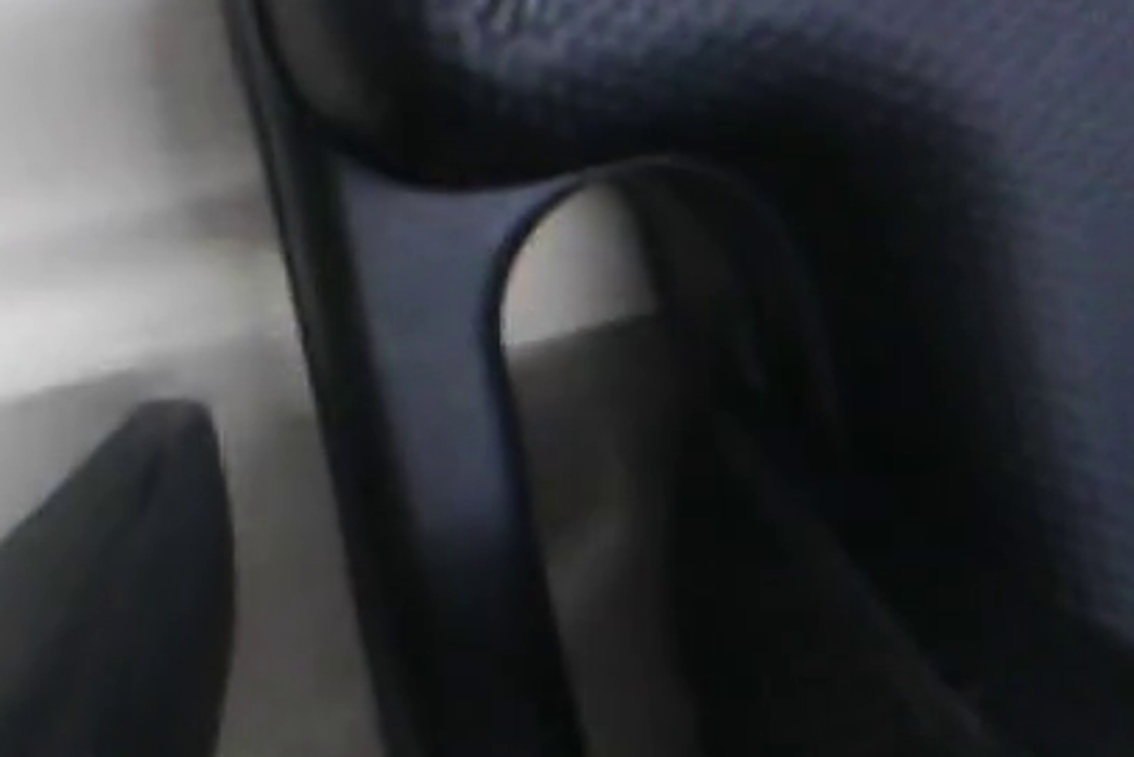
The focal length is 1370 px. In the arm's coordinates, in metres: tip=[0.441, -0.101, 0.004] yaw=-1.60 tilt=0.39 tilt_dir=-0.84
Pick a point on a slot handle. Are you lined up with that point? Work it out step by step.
Slot handle: pixel (406, 417)
Going straight down, the gripper lands at: (461, 555)
Gap right in the image ~ -0.007 m
Gap up in the image ~ 0.016 m
Image right, in the arm's axes = (cos(yaw), sin(yaw)) = (cos(-1.60), sin(-1.60)) = (-0.029, -1.000)
Image up, in the arm's axes = (-sin(yaw), cos(yaw)) = (1.000, -0.029)
Move = gap right * image right + gap up * image up = -0.007 * (-0.029, -1.000) + 0.016 * (1.000, -0.029) = (0.016, 0.007) m
New position = tip + move = (0.441, -0.101) + (0.016, 0.007) = (0.457, -0.094) m
Distance to move = sqrt(0.016**2 + 0.007**2) = 0.017 m
Lined up (within 0.02 m)? 0.017 < 0.02, so yes
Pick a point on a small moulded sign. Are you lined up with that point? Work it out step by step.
Small moulded sign: pixel (512, 4)
Going straight down, the gripper lands at: (461, 555)
Gap right in the image ~ -0.005 m (as if seen from straight overhead; perspective puts the point's pixel right of the landing spot)
Gap up in the image ~ 0.047 m
Image right, in the arm's axes = (cos(yaw), sin(yaw)) = (cos(-1.60), sin(-1.60)) = (-0.029, -1.000)
Image up, in the arm's axes = (-sin(yaw), cos(yaw)) = (1.000, -0.029)
Move = gap right * image right + gap up * image up = -0.005 * (-0.029, -1.000) + 0.047 * (1.000, -0.029) = (0.047, 0.004) m
New position = tip + move = (0.441, -0.101) + (0.047, 0.004) = (0.488, -0.097) m
Distance to move = sqrt(0.047**2 + 0.004**2) = 0.047 m
Lined up (within 0.02 m)? 0.047 >= 0.02, so no
